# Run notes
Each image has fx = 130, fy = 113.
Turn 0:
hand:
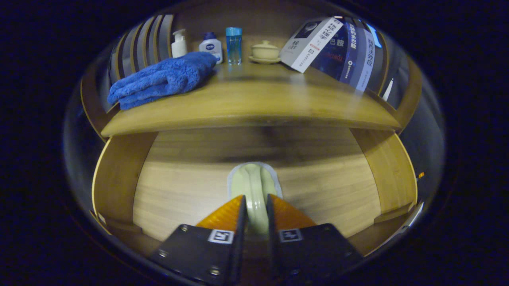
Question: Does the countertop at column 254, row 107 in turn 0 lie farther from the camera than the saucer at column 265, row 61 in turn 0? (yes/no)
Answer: no

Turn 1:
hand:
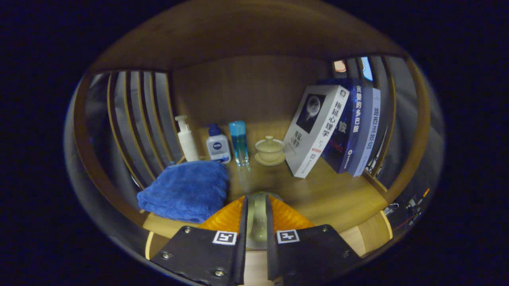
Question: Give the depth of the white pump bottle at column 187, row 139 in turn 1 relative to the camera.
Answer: 0.339 m

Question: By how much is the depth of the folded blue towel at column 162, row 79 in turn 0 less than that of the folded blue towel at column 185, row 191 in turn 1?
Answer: 0.090 m

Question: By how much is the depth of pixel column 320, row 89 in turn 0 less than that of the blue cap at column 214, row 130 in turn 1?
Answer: 0.173 m

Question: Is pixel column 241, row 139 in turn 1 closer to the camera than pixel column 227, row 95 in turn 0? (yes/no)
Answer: no

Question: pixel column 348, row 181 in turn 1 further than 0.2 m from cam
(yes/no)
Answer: yes

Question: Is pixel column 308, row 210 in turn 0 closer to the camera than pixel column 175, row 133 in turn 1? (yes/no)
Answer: yes

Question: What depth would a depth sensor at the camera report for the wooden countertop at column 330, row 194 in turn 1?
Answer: 0.226 m

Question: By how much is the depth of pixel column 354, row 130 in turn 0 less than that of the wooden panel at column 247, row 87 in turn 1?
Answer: 0.089 m

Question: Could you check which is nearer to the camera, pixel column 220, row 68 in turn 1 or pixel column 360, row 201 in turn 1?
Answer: pixel column 360, row 201 in turn 1

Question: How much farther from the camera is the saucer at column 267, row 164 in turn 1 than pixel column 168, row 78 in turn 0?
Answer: 0.232 m

